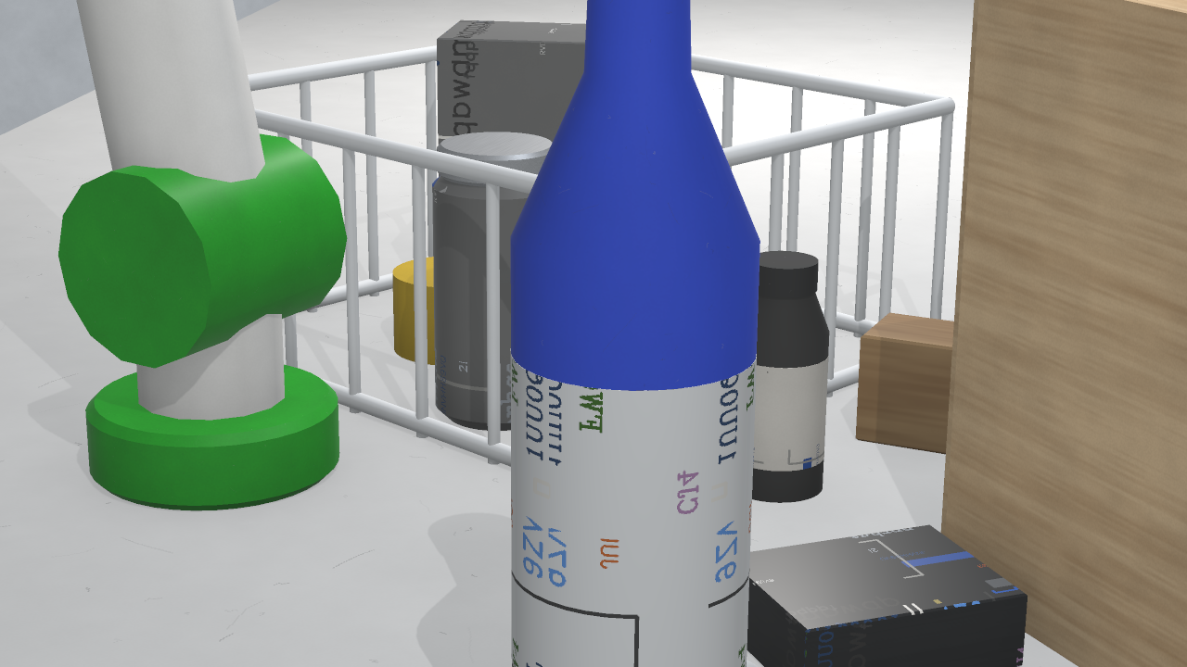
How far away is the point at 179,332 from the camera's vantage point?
0.896 metres

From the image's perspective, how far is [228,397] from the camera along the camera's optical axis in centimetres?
92.9

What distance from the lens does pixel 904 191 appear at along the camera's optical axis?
1.501m

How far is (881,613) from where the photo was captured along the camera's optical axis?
756mm

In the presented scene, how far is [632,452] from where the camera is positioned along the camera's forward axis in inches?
24.54

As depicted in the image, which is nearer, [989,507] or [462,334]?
[989,507]

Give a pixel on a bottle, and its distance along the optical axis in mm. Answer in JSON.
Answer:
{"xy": [789, 380], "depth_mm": 918}

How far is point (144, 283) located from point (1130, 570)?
0.424m

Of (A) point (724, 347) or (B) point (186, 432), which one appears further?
(B) point (186, 432)

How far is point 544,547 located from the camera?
644mm

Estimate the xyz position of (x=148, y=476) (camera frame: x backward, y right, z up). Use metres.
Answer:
(-0.915, -0.193, -0.062)

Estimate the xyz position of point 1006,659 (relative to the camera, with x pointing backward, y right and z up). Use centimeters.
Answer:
(-77.9, 15.2, -12.0)

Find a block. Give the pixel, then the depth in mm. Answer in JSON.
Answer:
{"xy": [905, 383], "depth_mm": 993}

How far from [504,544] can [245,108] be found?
220mm

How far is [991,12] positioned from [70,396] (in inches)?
20.47

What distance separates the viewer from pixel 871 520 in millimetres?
917

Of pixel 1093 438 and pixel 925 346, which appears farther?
pixel 925 346

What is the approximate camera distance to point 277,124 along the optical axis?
103.4 centimetres

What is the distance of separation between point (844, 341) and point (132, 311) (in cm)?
42.2
